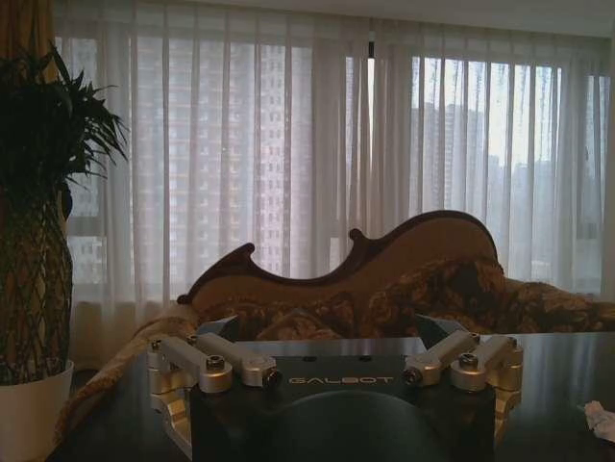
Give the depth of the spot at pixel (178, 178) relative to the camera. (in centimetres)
238.4 centimetres
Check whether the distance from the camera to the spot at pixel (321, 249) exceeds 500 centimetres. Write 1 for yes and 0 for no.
0
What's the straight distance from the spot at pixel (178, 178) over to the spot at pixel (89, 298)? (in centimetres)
94.3 centimetres
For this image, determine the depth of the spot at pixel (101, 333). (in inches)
93.9 inches
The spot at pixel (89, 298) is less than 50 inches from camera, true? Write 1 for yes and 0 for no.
0
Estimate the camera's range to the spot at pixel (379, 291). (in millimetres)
1787 millimetres
